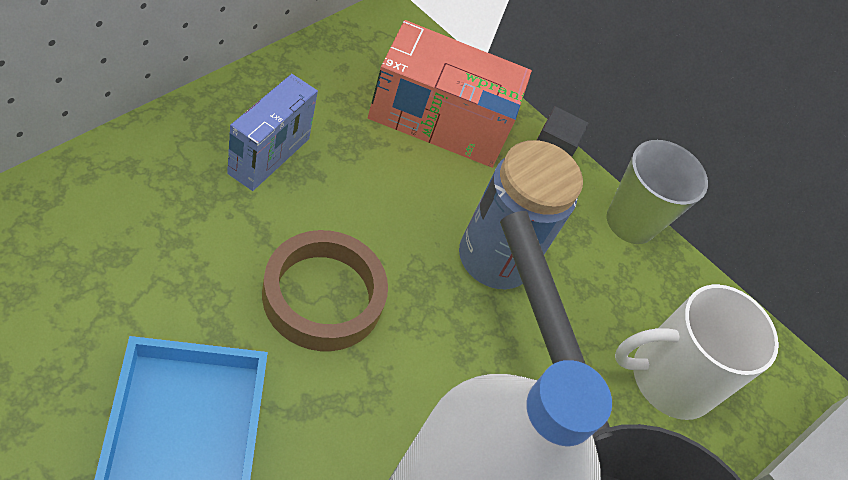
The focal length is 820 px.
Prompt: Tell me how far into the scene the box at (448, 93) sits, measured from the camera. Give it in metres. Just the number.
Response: 0.737

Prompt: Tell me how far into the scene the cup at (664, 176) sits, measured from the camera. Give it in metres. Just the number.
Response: 0.777

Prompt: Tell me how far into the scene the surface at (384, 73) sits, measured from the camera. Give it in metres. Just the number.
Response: 0.740

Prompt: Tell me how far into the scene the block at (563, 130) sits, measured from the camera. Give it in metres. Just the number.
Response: 0.792

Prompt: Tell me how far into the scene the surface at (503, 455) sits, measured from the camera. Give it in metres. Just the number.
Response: 0.341

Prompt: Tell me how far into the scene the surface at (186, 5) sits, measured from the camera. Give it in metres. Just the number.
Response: 0.689

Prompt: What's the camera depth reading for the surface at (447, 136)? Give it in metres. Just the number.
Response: 0.779

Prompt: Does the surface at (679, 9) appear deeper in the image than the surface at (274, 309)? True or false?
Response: True.

